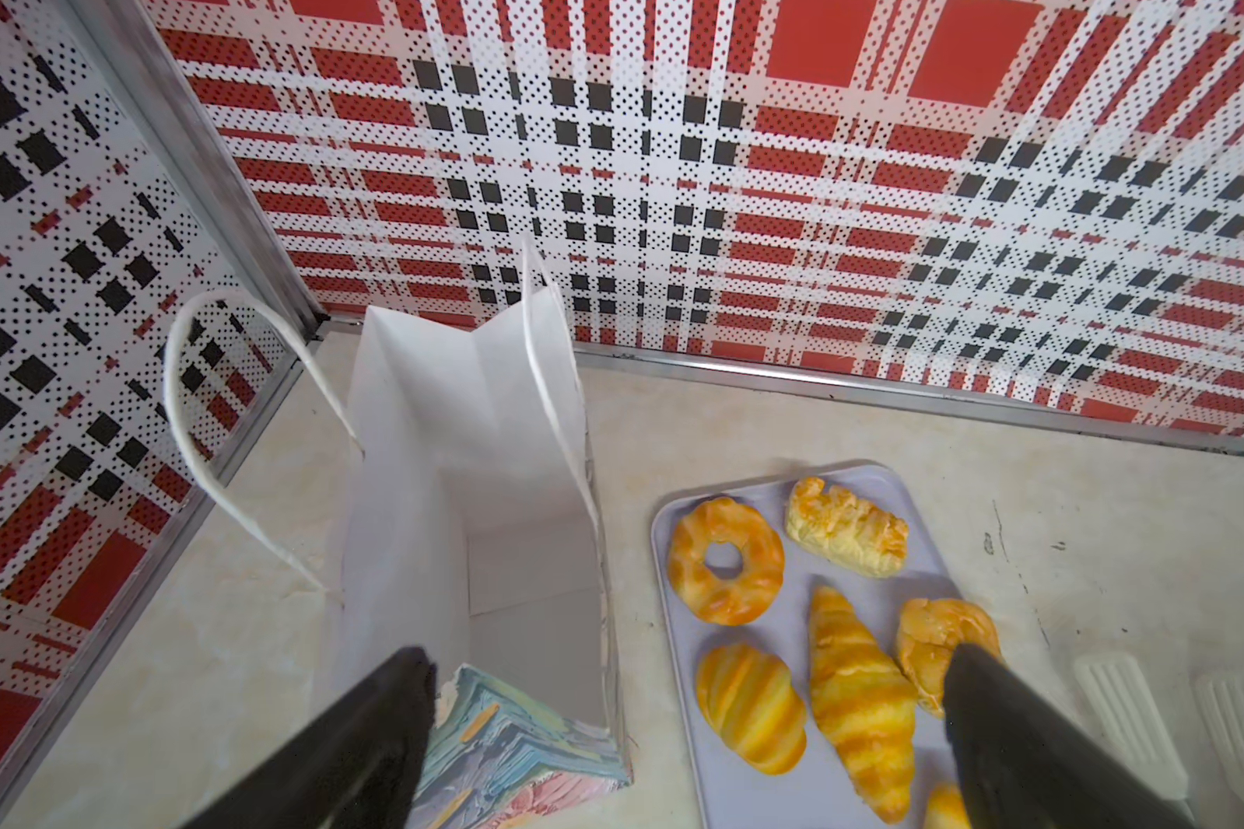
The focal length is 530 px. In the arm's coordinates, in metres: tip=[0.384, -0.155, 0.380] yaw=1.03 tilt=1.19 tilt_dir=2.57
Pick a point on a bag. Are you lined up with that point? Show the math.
Bag: at (539, 720)
Where the gripper would land, going straight down: (634, 825)
Gap right in the picture ≈ -0.045 m
Gap up in the picture ≈ 0.021 m
Picture right, in the arm's axes = (cos(yaw), sin(yaw)) = (cos(1.03), sin(1.03)) = (0.515, 0.857)
Picture up, in the arm's axes = (-sin(yaw), cos(yaw)) = (-0.857, 0.515)
Move = gap right · picture right + gap up · picture up = -0.045 · (0.515, 0.857) + 0.021 · (-0.857, 0.515) = (-0.041, -0.028) m
New position = tip + move = (0.384, -0.155) + (-0.041, -0.028) = (0.343, -0.183) m
Distance to move = √((-0.041)² + (-0.028)²) = 0.050 m
Lined up (within 0.02 m)? 0.050 ≥ 0.02, so no
